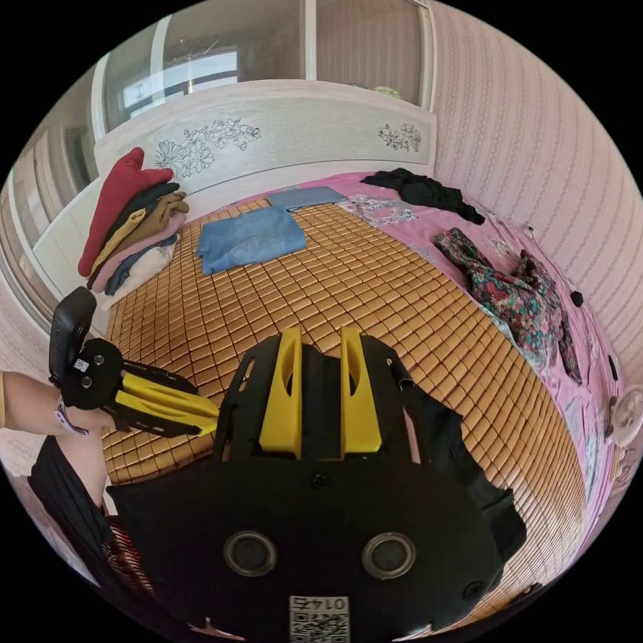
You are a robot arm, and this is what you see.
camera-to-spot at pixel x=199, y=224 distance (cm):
56.2
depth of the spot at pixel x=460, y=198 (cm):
70.9
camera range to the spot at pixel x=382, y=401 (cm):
7.0
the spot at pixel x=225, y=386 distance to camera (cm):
24.7
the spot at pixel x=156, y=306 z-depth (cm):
34.1
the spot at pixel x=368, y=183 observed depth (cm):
78.9
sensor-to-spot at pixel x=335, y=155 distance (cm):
69.9
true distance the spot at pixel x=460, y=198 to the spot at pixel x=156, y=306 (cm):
128.3
